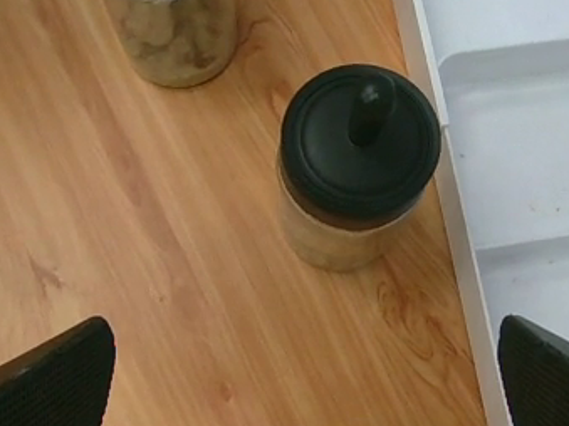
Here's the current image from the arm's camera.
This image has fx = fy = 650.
(1) If the end effector travels 20 cm straight along where it's pointed, does it stop short of the jar at (361, 136)?
Solution: no
(2) Tell me if the jar at (361, 136) is further right than the fingers.
Solution: yes
